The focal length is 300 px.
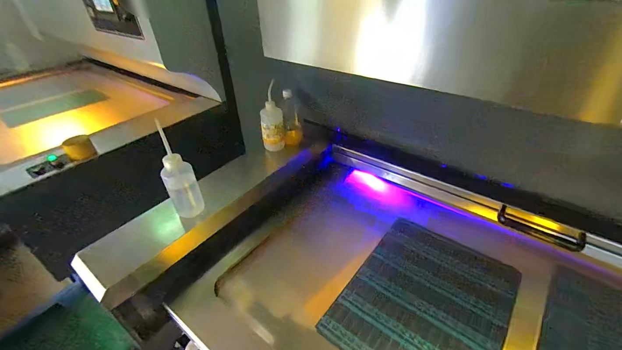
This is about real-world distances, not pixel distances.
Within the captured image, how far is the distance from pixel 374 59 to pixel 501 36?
113.9cm

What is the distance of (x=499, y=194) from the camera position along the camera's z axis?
102.3cm

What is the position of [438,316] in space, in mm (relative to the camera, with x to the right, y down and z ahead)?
(310, 341, 721)

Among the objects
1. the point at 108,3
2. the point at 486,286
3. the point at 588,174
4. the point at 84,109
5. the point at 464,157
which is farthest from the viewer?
the point at 84,109

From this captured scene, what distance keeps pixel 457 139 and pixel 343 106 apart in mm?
430

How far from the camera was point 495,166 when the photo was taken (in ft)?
3.35

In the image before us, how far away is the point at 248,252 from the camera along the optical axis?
0.86 metres

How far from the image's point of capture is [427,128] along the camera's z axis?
1.11m

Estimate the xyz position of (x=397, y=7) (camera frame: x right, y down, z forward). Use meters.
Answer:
(0.655, -1.259, 2.238)

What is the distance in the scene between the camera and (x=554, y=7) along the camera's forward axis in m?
1.26

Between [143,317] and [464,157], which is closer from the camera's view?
[143,317]

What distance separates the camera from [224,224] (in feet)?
2.83

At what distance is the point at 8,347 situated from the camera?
4.133ft

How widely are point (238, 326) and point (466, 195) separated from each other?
89.4 cm

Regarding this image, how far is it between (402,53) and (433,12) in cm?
40.0

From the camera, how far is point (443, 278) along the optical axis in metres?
0.81

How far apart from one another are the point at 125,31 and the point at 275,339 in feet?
6.72

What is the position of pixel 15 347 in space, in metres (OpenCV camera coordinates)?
(-1.271, 0.742, 1.280)

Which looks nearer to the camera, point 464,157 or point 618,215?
point 618,215

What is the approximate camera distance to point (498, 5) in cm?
144.5

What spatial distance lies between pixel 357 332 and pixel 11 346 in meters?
1.55

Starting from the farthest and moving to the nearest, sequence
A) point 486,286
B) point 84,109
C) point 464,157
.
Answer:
1. point 84,109
2. point 464,157
3. point 486,286

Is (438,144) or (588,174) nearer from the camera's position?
(588,174)
